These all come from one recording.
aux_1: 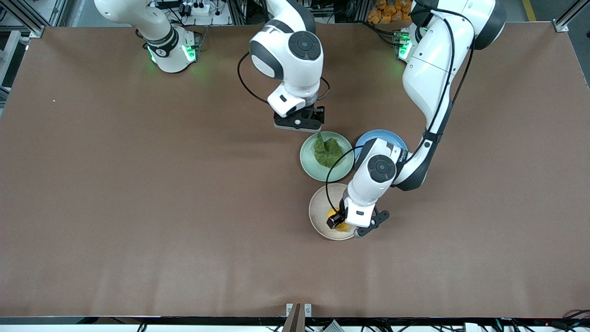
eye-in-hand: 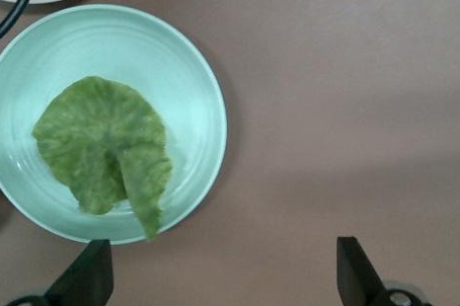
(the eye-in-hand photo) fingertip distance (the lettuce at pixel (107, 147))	0.189 m
